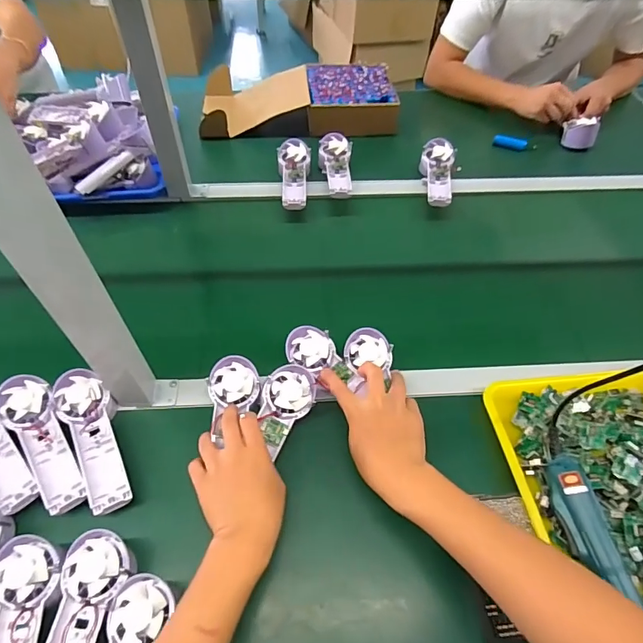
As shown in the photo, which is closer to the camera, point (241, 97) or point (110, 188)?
point (110, 188)

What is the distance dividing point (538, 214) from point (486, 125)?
1.294ft

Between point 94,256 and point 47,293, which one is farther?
point 94,256

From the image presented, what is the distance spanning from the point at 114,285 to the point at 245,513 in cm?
66.2

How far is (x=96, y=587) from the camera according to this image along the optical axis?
0.400 metres

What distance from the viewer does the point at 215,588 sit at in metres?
0.364

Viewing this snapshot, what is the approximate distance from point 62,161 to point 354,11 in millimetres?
1772

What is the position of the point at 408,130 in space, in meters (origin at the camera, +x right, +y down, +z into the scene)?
(0.229, -0.506, 1.171)

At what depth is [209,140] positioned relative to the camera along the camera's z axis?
0.942 metres

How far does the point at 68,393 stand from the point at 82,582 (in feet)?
0.709

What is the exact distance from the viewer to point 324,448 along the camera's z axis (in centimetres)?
51.2

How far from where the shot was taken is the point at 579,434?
520 mm

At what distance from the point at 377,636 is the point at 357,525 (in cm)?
10.3

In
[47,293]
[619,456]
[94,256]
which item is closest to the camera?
[47,293]

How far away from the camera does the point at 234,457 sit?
450mm

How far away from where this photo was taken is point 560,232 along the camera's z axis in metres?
0.836

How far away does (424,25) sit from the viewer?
6.615ft

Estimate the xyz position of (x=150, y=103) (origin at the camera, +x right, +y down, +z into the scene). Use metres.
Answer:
(-0.265, -0.335, 0.674)

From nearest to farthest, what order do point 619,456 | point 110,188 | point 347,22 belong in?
point 619,456 < point 110,188 < point 347,22

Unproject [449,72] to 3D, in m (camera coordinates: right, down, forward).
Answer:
(0.304, -0.592, 1.056)

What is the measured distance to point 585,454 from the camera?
0.505 meters

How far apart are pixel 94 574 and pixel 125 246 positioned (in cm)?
63.9

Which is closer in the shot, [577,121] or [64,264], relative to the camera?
[64,264]
